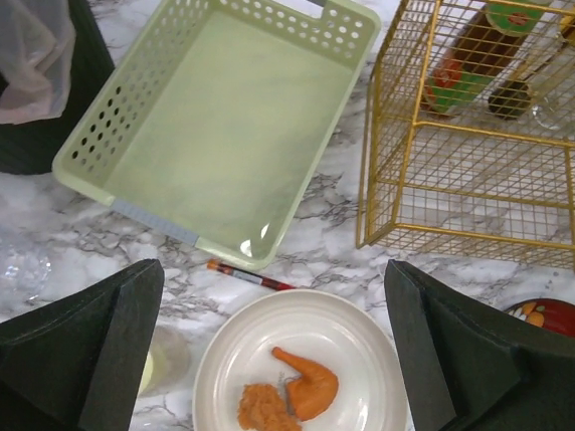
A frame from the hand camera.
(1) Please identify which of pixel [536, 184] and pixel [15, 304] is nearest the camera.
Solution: Pixel [15, 304]
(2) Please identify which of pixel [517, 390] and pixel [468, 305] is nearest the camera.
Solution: Pixel [517, 390]
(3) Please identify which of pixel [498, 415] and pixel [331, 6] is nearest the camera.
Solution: Pixel [498, 415]
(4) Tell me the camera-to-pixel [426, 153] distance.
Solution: Approximately 460 millimetres
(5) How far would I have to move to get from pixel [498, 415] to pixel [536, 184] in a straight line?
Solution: Approximately 471 millimetres
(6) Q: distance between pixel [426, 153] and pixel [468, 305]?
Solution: Approximately 396 millimetres
